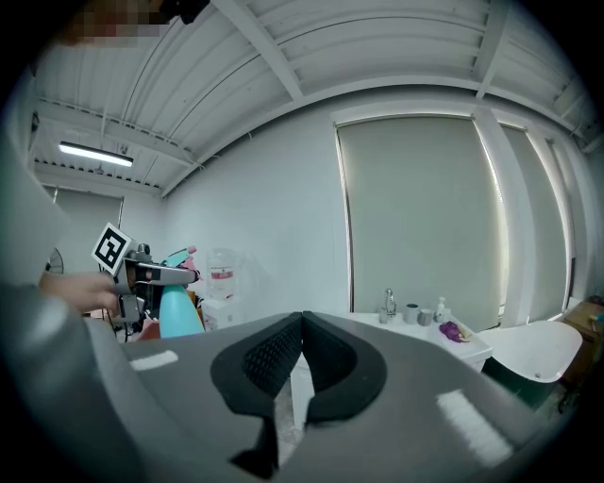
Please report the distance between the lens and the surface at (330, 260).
1043 mm

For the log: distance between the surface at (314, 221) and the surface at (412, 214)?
780 mm

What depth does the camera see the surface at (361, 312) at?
1041 mm

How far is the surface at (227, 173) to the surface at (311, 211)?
1300 mm

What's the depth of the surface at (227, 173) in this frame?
1597 mm

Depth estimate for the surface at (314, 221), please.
1108 mm

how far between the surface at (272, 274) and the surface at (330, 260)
535 mm

